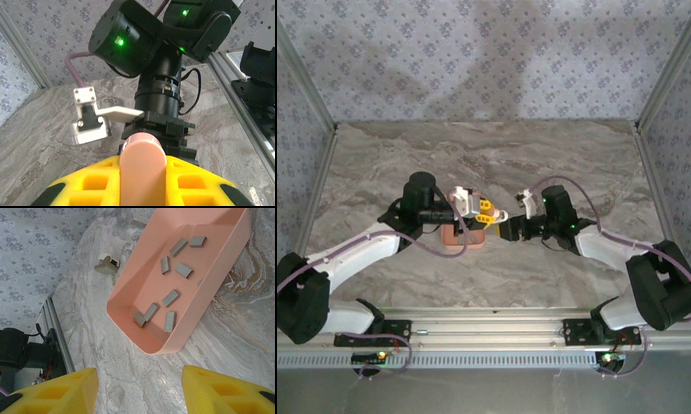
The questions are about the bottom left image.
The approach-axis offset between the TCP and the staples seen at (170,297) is 0.14 metres.
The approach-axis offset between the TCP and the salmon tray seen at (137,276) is 0.19 metres.
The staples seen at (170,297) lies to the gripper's right.
